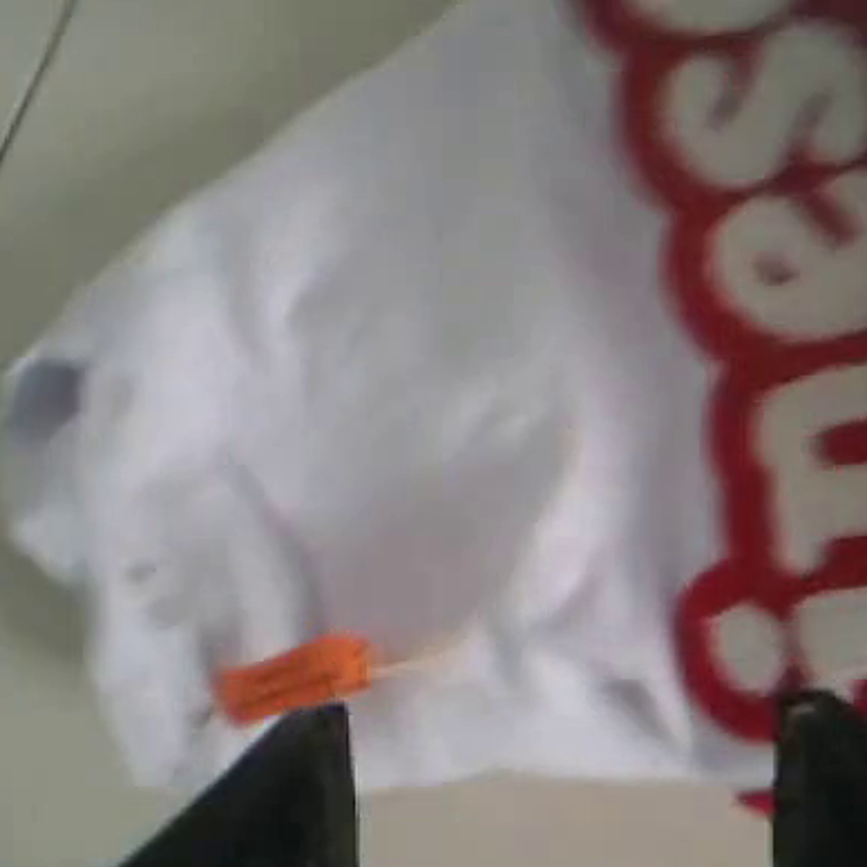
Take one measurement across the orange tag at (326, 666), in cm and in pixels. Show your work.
Physical span ≈ 1.5 cm
Edges: (317, 637), (338, 701)
Span in the image = √((338 - 317)² + (701 - 637)²) = 67 px
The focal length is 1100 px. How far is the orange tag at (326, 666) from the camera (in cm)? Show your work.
Distance from the camera = focal length × physical span / span in the image = 1100 × 1.5 / 67 = 24.6 cm
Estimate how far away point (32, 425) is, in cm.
26.3
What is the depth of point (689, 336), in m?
0.241
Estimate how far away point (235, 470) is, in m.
0.268
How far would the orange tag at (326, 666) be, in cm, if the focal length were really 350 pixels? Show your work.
Distance from the camera = focal length × physical span / span in the image = 350 × 1.5 / 67 = 7.8 cm
